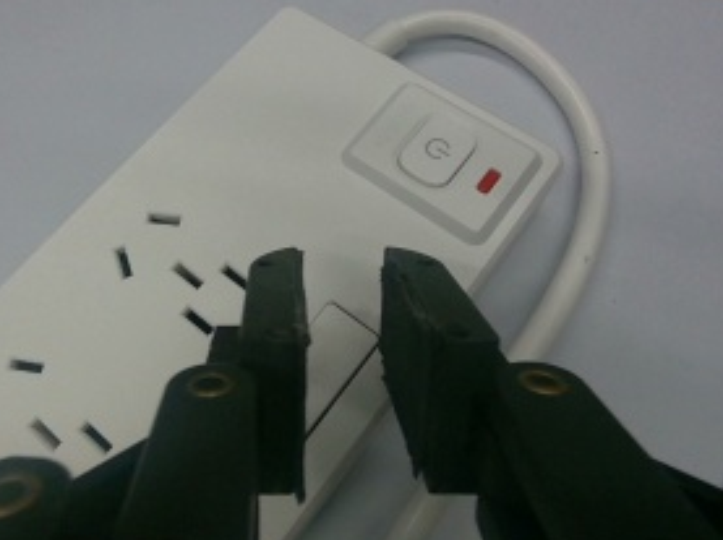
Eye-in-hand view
I'd like to know the width of the power button at pixel (437, 152).
=> Probably around 1.3 cm.
What's the distance to the power button at pixel (437, 152) from the camera position?
=> About 12.9 cm from the camera.
